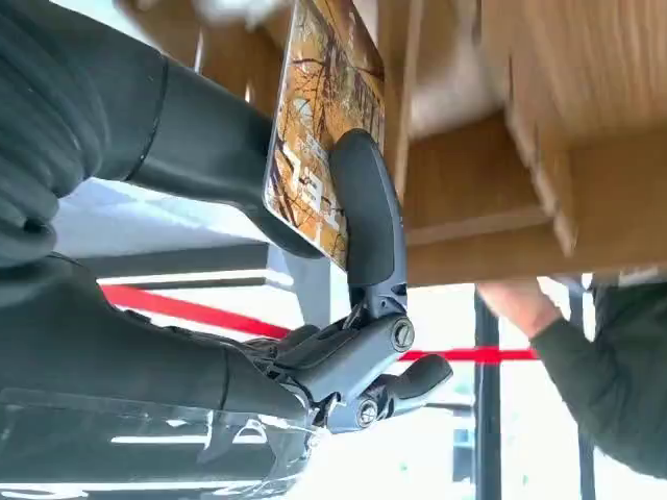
is the spot at pixel [540, 381] further away than 200 inches from cam
True or false?
False.

From the camera's point of view, which is nearer: the spot at pixel [576, 194] or the spot at pixel [624, 406]?
The spot at pixel [576, 194].

In this photo, does the spot at pixel [653, 263] lie less than 11 inches from the point the shot was taken from? True or false?
True.

